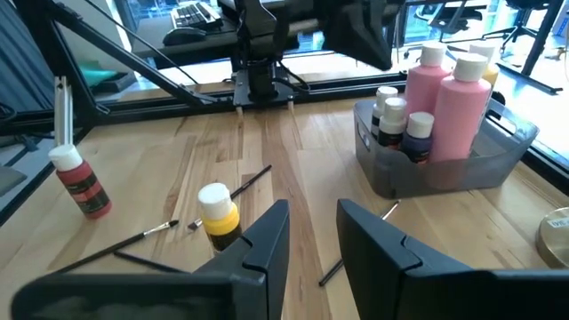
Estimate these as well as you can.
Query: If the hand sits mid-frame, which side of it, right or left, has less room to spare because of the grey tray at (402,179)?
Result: right
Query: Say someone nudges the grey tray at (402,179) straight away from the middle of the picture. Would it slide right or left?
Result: right
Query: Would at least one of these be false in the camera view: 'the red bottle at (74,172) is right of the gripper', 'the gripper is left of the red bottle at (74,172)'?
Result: yes
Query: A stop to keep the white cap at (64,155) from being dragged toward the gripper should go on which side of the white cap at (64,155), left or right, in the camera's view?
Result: right
